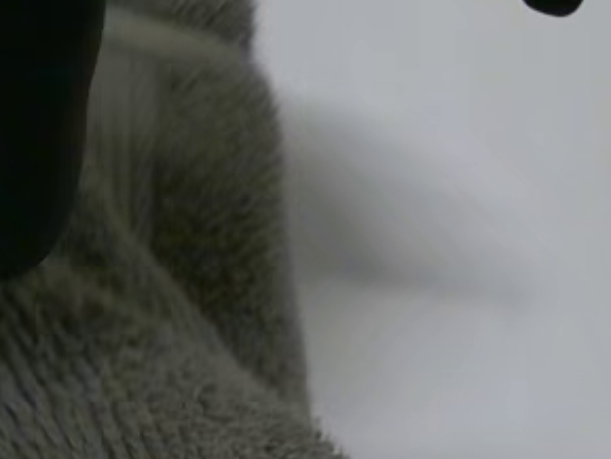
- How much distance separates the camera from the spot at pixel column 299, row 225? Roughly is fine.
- 26 centimeters
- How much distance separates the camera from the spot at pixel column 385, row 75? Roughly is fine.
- 30 centimeters
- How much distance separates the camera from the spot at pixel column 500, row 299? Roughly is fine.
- 31 centimeters
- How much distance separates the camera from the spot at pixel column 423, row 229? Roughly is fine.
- 29 centimeters
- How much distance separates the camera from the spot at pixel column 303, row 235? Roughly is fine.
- 26 centimeters
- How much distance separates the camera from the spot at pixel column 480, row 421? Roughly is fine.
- 28 centimeters
